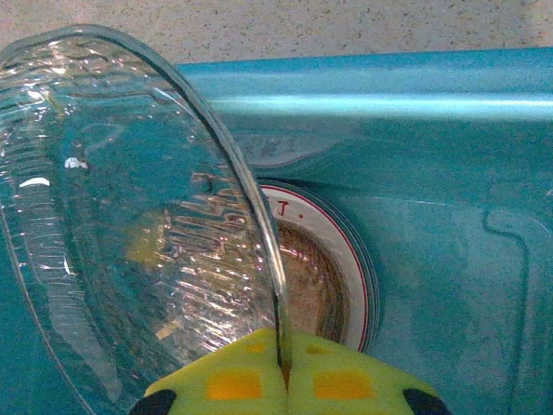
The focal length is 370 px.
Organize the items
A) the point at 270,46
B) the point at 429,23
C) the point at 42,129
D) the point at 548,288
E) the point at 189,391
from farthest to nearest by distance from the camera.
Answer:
1. the point at 270,46
2. the point at 429,23
3. the point at 548,288
4. the point at 42,129
5. the point at 189,391

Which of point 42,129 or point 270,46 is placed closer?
point 42,129

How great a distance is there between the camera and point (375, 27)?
11.29 inches

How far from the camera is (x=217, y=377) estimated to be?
69 mm

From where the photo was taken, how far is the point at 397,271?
0.871 ft

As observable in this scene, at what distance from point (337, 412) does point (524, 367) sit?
0.241 metres

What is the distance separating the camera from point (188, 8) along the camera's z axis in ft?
1.179

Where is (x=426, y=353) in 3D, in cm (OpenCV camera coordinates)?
(10.7, 10.4, 25.4)

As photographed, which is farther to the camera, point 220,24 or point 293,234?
point 220,24

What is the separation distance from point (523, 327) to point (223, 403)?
24.7cm

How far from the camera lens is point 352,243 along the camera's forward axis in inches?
9.47

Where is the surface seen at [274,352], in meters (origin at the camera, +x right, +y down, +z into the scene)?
(0.000, 0.031, 0.078)

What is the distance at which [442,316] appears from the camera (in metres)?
0.252

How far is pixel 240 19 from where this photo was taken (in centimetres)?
33.6

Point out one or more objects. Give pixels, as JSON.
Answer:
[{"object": "translucent plate", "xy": [133, 220]}]

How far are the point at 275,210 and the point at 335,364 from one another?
0.193 metres

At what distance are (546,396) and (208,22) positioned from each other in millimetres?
399

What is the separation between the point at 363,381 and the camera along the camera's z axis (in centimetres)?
6.7
